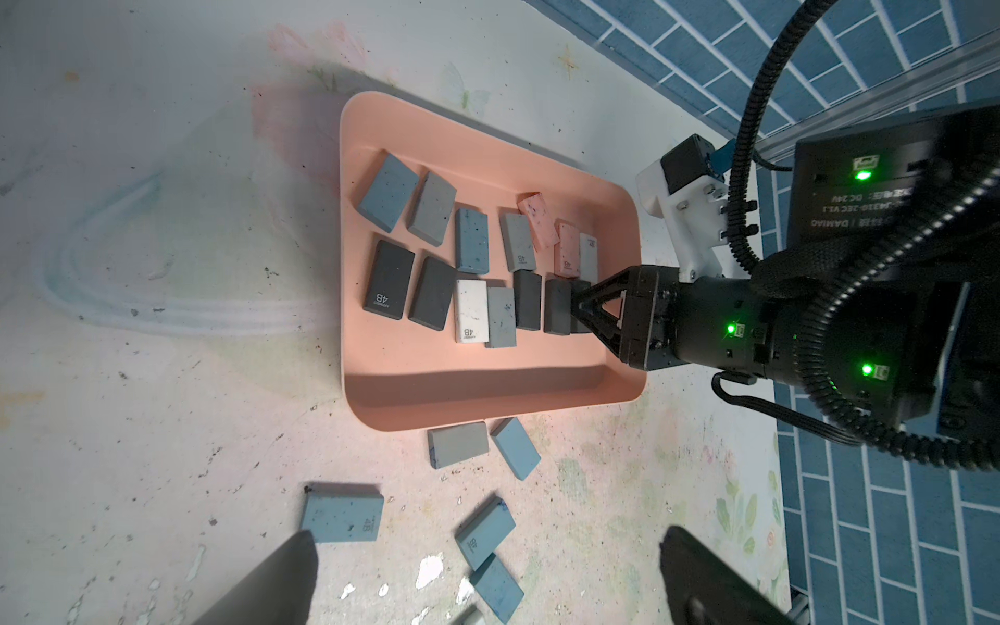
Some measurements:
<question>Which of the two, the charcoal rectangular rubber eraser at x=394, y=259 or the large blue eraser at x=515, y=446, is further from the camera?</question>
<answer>large blue eraser</answer>
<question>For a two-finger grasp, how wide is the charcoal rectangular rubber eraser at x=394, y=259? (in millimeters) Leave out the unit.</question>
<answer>26</answer>
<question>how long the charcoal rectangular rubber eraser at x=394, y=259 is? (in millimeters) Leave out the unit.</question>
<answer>45</answer>
